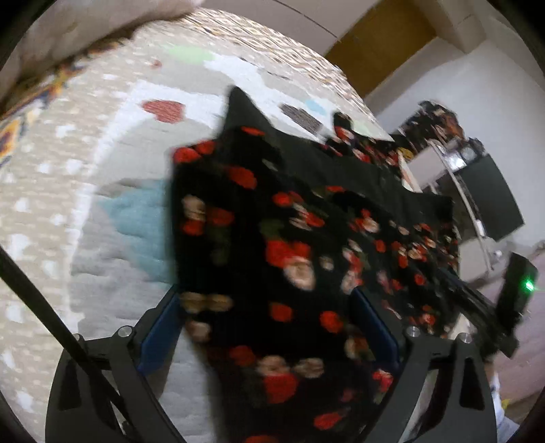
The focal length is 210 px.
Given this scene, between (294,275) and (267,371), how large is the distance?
0.149 ft

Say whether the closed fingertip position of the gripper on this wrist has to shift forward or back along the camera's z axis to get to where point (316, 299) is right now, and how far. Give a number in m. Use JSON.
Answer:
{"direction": "back", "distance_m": 0.045}

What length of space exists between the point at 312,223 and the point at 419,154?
2.060m

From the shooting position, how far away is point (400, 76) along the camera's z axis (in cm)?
204.4

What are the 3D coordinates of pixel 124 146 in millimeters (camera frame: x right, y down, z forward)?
(-103, -58, 112)

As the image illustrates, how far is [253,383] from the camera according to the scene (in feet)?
0.245

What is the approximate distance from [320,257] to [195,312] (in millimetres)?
64

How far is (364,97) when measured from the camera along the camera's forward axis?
259.1 centimetres

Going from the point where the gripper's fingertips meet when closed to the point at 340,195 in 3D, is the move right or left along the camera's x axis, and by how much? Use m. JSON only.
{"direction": "right", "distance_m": 0.057}

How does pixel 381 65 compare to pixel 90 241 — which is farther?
pixel 381 65

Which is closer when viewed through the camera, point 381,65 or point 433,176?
point 433,176

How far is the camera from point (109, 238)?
87 mm

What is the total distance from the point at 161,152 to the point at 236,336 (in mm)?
129

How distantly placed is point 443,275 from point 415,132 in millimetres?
2349

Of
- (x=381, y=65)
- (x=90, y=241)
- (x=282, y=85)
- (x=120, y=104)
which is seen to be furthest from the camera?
(x=381, y=65)

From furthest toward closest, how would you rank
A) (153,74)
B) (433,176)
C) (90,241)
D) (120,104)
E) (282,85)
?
(433,176) → (282,85) → (153,74) → (120,104) → (90,241)

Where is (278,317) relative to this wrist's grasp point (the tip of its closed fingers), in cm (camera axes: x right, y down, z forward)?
(0.3, 0.2, -4.9)

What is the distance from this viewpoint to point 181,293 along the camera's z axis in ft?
0.297

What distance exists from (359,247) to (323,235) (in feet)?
0.122

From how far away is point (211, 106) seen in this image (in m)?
0.184

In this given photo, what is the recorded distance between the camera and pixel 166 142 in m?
0.135

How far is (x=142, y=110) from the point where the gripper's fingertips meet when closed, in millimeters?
174

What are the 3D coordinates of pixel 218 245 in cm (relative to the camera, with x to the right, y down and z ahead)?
(-2.4, 0.7, 9.3)

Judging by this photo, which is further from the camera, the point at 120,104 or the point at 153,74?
the point at 153,74

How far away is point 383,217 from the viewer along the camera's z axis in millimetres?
183

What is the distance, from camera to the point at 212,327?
3.33 inches

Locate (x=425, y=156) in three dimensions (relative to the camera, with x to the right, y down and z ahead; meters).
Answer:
(1.404, -0.659, 1.447)
